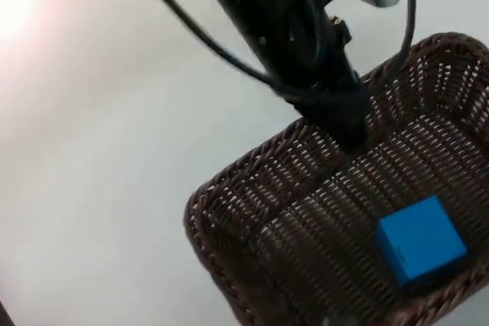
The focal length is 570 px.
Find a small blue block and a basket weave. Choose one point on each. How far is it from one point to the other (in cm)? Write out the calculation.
Small blue block: at (418, 239), depth ≈ 45.7 cm
Basket weave: at (280, 226), depth ≈ 54.0 cm
Gap in the image plane ≈ 11.3 cm
Depth gap = 54.0 - 45.7 = 8.3 cm
Straight-line distance = sqrt(gap in the image plane^2 + depth gap^2) = sqrt(11.3^2 + 8.3^2) = 14.0 cm
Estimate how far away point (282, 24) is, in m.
0.408
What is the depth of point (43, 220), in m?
0.571
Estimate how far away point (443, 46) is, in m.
0.537
